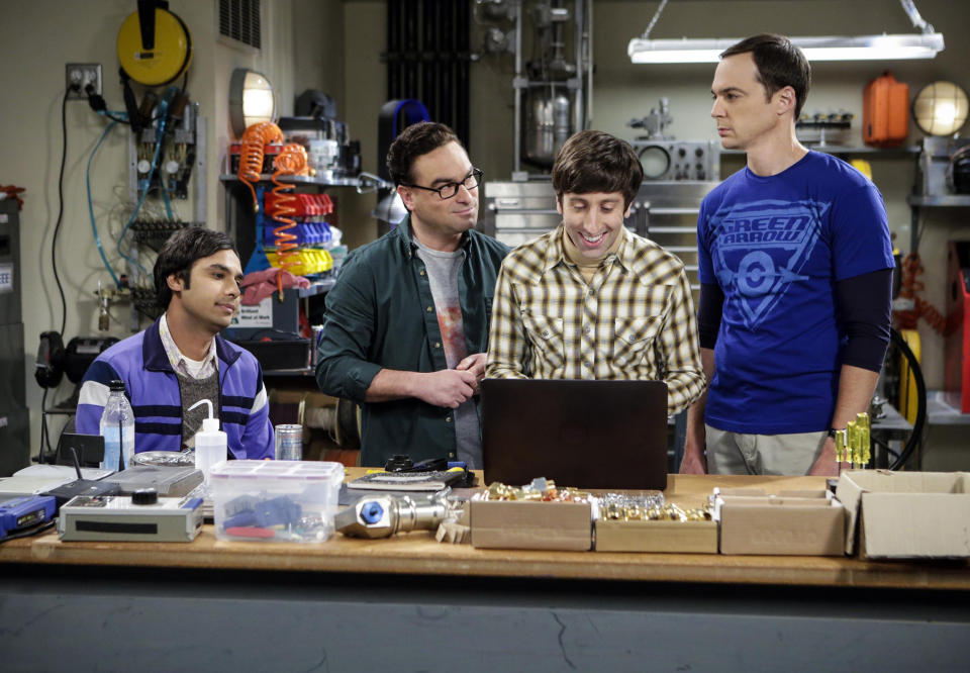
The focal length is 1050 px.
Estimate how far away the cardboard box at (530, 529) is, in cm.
176.0
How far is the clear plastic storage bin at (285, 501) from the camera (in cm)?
184.6
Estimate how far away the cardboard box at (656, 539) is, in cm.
175.0
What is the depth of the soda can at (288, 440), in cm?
241.8
